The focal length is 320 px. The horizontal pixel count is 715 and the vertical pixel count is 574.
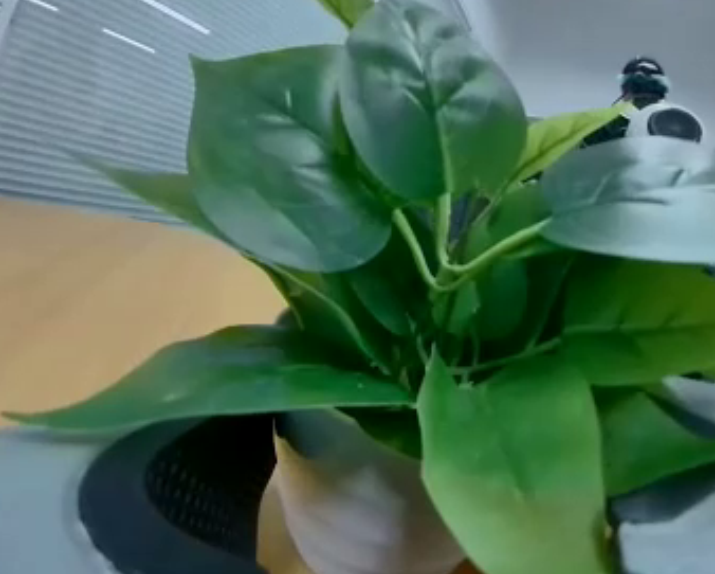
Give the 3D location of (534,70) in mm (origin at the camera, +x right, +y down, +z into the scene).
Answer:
(1793, -2226, 2484)

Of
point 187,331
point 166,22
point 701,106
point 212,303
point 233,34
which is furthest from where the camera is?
point 701,106

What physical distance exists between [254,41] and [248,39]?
0.076 feet

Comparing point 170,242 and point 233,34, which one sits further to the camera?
point 233,34

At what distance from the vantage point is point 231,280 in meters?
0.460

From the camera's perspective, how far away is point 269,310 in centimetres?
39.2

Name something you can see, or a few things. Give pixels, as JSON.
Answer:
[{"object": "flower pot", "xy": [364, 526]}]

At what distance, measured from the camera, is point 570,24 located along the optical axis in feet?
6.670

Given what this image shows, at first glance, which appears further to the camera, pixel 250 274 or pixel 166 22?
pixel 166 22

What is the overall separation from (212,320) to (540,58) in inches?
148.39

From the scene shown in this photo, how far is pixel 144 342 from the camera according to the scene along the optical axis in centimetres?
25.7

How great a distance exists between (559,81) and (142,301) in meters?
3.669

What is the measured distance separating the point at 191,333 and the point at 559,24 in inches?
152.89

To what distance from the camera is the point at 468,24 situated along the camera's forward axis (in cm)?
175.4

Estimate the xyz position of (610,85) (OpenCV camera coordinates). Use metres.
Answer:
(2.446, -1.910, 2.086)

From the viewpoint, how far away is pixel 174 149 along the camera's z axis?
31.93 inches

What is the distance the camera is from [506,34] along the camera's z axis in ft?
8.037

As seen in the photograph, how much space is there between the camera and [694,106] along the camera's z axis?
1.652m
